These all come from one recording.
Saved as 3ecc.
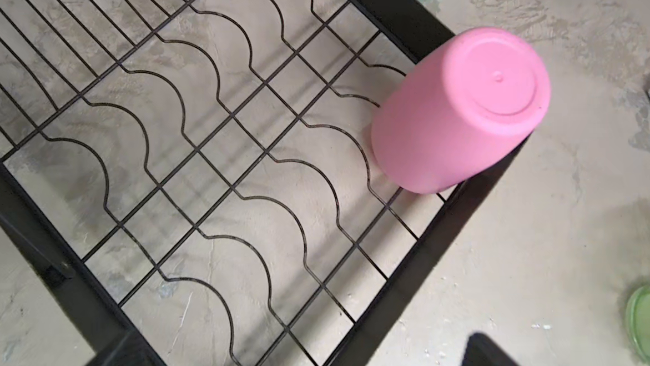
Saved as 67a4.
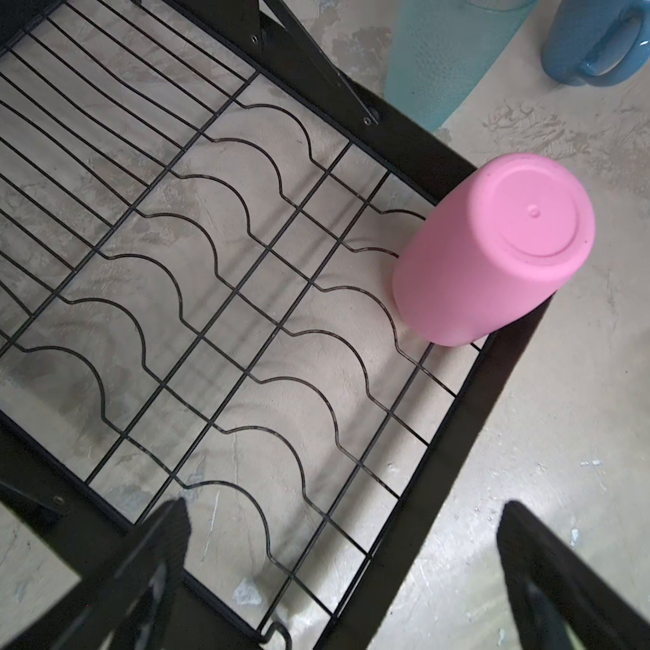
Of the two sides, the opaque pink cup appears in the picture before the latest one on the right.
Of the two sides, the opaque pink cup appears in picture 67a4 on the right.
